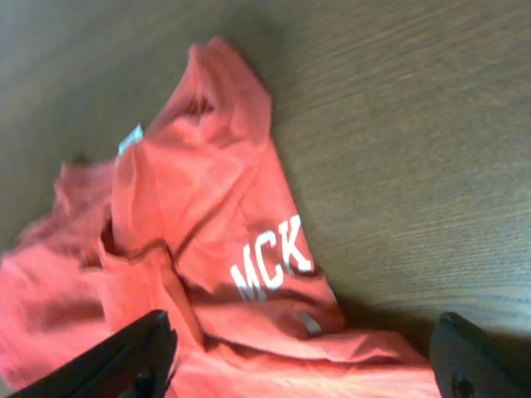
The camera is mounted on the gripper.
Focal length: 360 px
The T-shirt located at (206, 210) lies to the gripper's left.
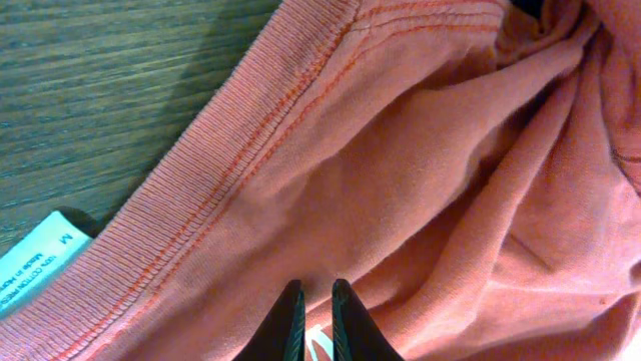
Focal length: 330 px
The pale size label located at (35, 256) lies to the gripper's left.
